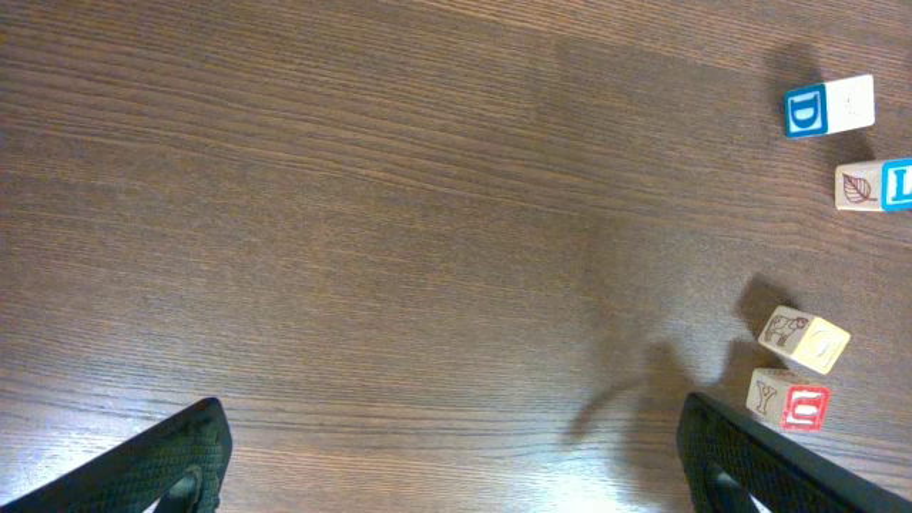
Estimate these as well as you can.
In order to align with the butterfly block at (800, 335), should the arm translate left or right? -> Right.
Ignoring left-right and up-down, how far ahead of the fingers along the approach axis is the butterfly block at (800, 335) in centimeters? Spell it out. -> Seventeen centimetres.
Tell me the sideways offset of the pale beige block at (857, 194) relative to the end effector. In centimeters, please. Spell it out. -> Right: twenty-six centimetres.
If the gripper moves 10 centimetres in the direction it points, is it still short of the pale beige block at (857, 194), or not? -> Yep.
